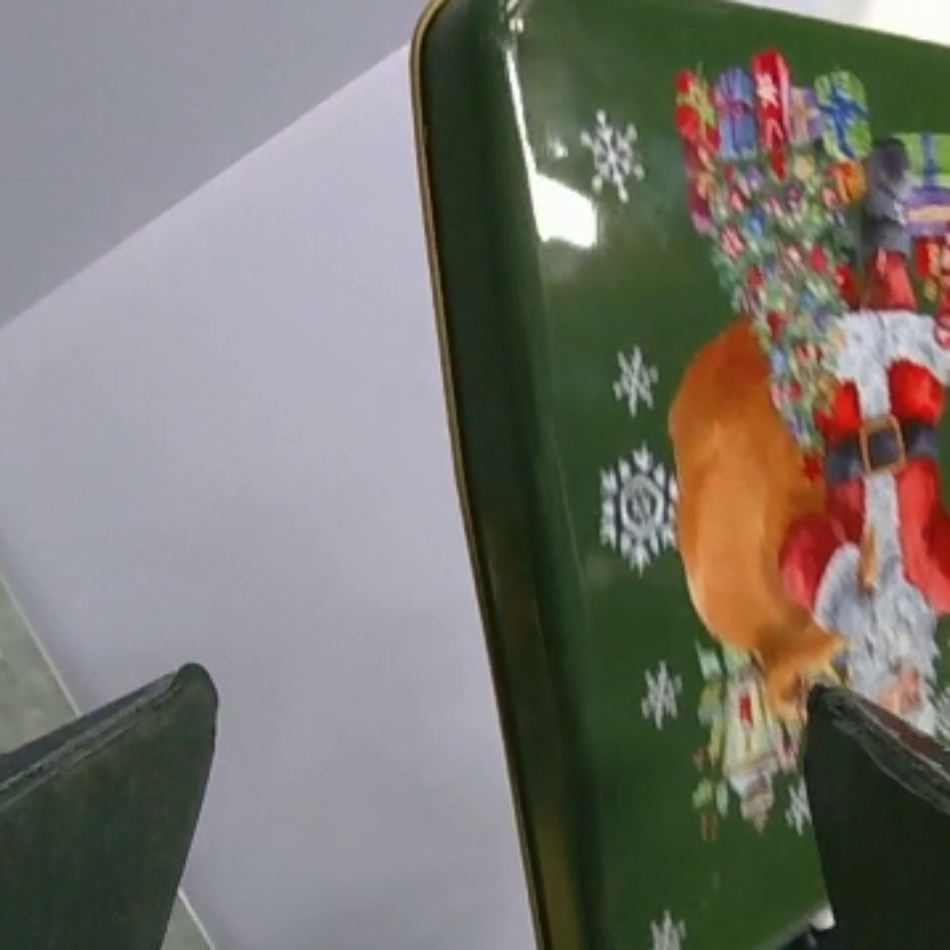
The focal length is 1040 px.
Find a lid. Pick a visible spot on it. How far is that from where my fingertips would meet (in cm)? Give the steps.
Where the fingertips would meet: pixel (504, 701), depth ≈ 14.9 cm
Lid: pixel (760, 465), depth ≈ 18.7 cm
Forward = object depth - fingertip depth = 18.7 - 14.9 = 3.8 cm
Right of the fingertips ≈ 4.4 cm
Down from the fingertips ≈ -3.8 cm
Distance = √(forward² + right² + down²) = √(3.8² + 4.4² + (-3.8)²) = 6.9 cm
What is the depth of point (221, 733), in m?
0.905
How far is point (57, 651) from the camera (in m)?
0.929
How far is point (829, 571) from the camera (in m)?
0.201
